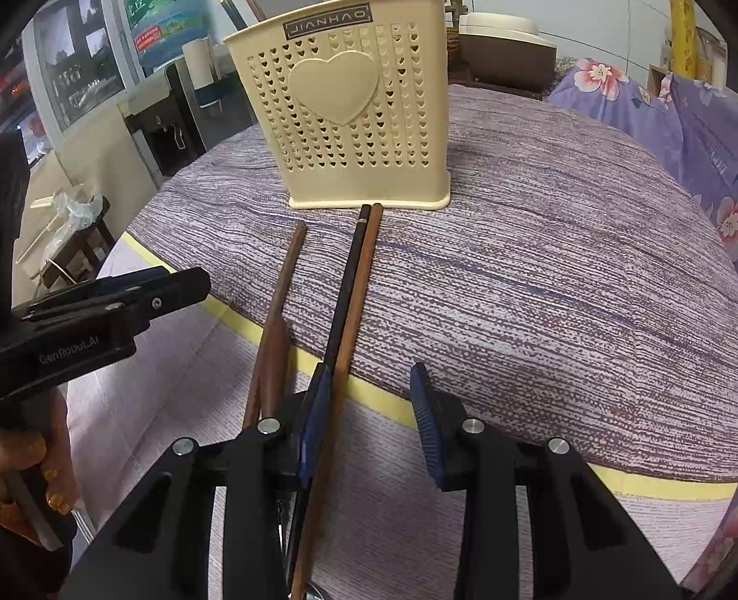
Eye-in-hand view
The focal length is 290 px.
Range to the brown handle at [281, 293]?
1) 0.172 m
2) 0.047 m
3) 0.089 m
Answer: 1
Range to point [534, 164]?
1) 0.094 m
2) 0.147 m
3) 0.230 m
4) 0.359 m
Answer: 3
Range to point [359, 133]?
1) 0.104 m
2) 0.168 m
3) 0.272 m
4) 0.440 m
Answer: 2
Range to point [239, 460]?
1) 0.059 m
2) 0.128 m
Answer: 1
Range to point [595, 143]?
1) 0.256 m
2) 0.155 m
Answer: 1
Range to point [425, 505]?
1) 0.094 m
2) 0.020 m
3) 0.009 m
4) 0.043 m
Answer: 1
